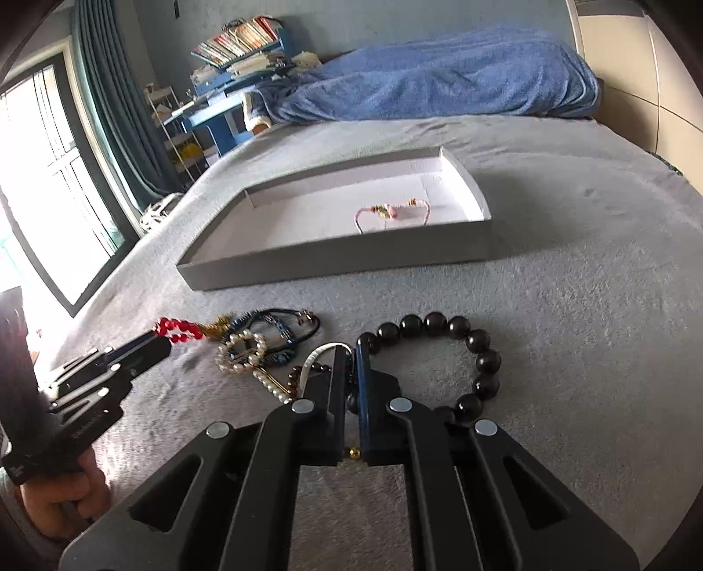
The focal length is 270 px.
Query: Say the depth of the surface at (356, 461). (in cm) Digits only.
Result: 11.3
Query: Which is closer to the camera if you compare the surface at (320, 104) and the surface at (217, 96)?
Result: surface at (320, 104)
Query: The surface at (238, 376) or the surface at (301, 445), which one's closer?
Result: surface at (301, 445)
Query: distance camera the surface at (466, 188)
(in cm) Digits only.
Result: 23.1
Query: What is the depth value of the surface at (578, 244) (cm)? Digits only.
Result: 17.5
